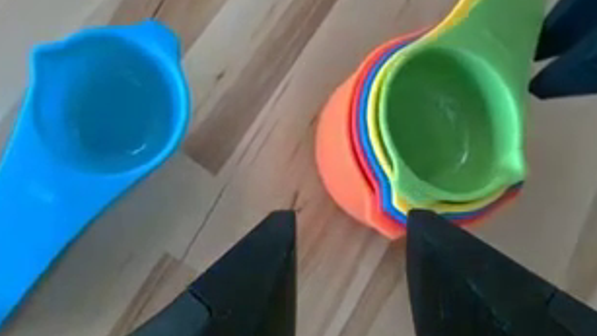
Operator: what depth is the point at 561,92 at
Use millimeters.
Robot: 276 mm.
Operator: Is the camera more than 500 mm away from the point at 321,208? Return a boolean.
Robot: False
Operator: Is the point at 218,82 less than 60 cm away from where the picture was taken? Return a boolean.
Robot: True
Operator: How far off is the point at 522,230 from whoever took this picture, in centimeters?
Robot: 33.6 cm.
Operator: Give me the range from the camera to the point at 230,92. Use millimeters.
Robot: 297 mm.
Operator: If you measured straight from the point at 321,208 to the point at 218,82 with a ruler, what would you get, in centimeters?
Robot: 7.7 cm.
